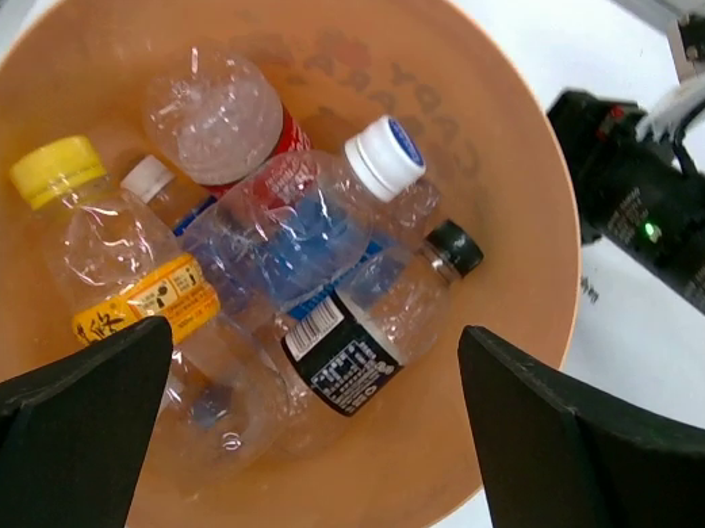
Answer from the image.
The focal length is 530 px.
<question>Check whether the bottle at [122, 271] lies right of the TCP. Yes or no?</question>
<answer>No.</answer>
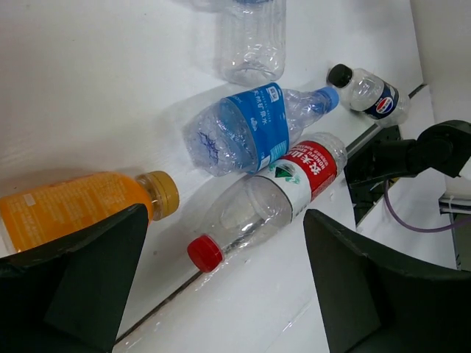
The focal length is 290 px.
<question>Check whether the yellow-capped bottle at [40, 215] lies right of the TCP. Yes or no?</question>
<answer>No.</answer>
